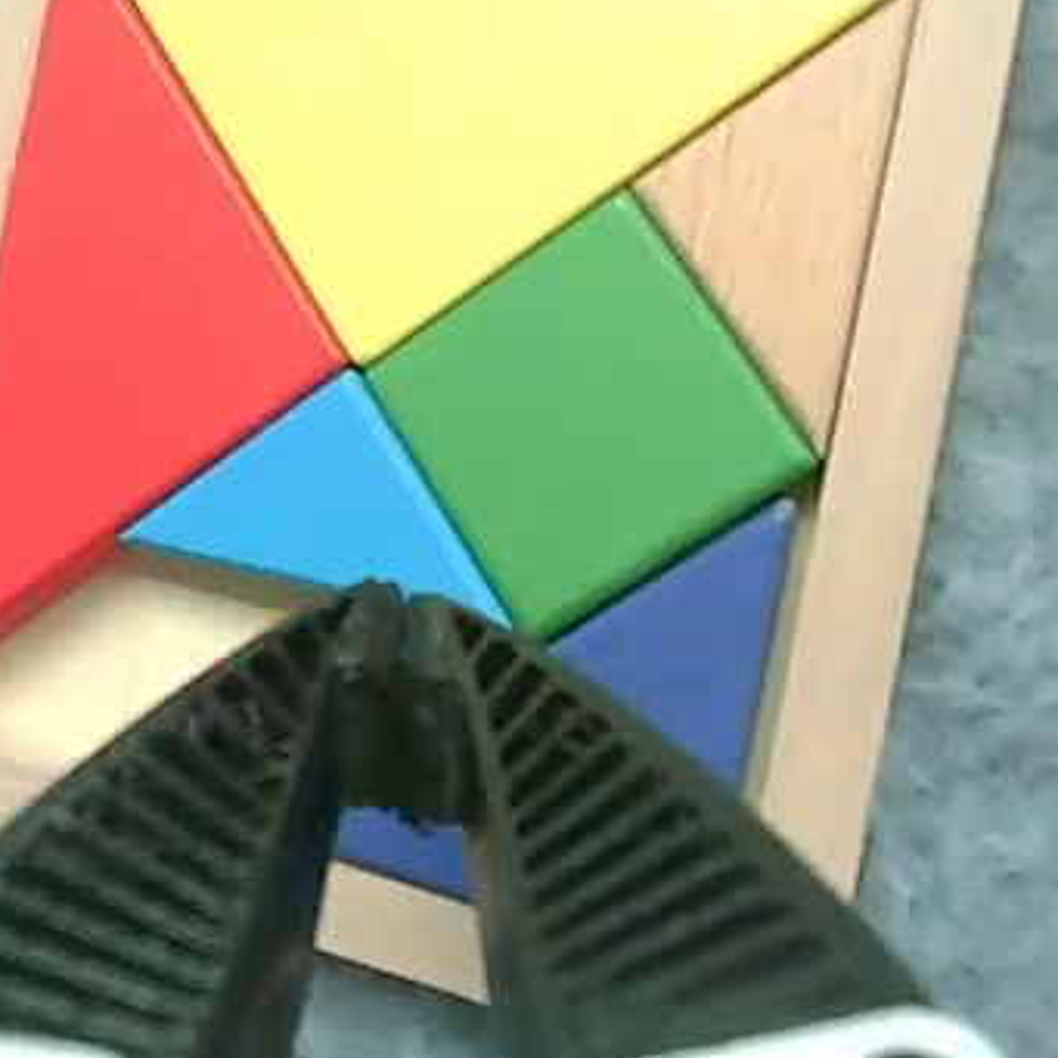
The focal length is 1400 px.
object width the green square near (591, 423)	3 cm
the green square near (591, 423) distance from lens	14 cm
